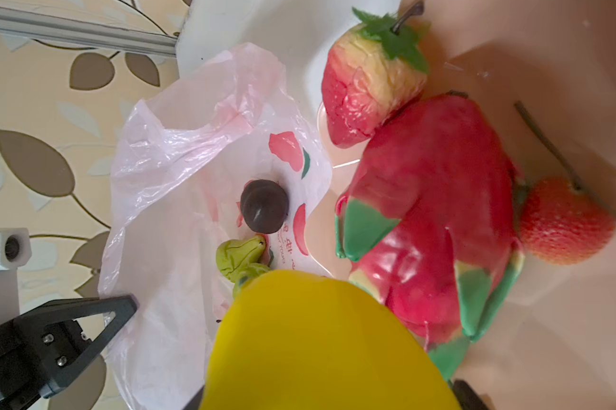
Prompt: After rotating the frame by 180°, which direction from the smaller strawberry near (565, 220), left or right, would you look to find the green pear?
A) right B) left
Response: A) right

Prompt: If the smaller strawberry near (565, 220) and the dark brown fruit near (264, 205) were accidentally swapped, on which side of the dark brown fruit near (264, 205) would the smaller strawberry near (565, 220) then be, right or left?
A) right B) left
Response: B) left

